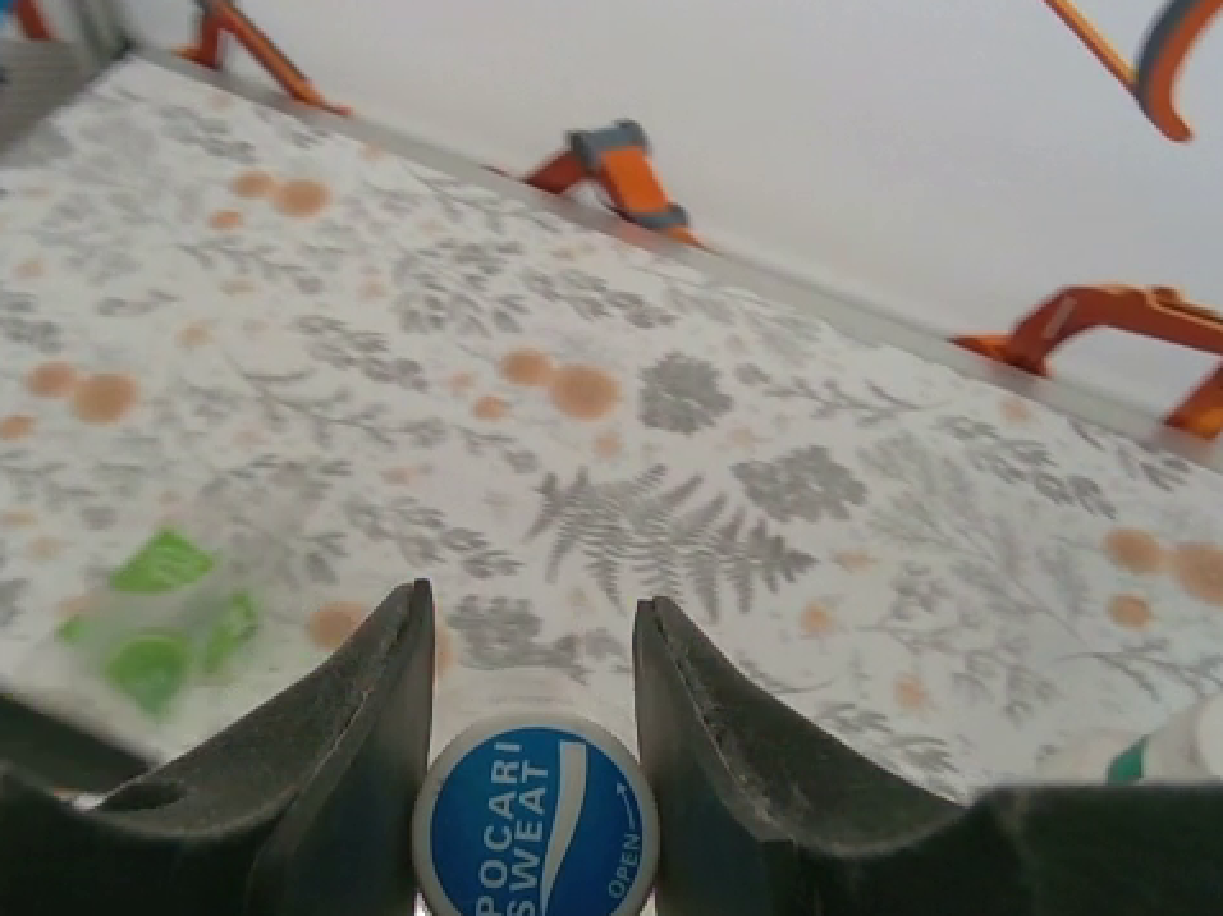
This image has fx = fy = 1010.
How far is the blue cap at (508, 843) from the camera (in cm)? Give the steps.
True size ≈ 2.8 cm
Endpoints: (413, 843), (656, 843)
Size in the image = 656 - 413 = 243 px
Depth = focal length × true size / size in the image = 1010 × 2.8 / 243 = 11.6 cm
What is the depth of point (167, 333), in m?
0.642
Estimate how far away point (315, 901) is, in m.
0.072
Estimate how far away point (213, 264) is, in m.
0.677
